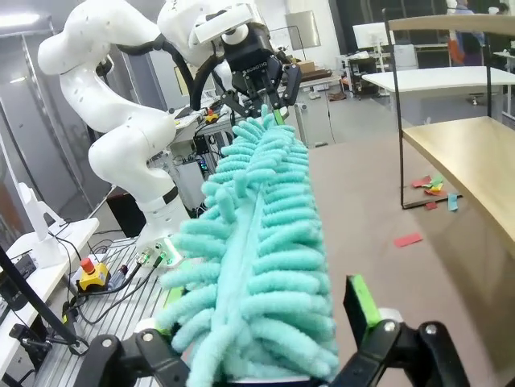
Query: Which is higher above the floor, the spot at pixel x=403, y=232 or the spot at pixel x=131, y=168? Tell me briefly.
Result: It's the spot at pixel x=131, y=168.
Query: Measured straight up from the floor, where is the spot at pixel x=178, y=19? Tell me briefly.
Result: It's 43.0 centimetres up.
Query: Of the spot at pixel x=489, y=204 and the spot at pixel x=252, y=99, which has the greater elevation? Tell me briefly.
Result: The spot at pixel x=252, y=99 is higher.
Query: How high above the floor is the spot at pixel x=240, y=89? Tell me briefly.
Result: Its height is 28.1 centimetres.
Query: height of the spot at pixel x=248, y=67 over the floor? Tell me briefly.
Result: Its height is 31.1 centimetres.
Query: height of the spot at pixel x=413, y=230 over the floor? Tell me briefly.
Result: Its height is 0.0 centimetres.
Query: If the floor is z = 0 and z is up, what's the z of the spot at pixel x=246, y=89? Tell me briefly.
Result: Its height is 27.9 centimetres.
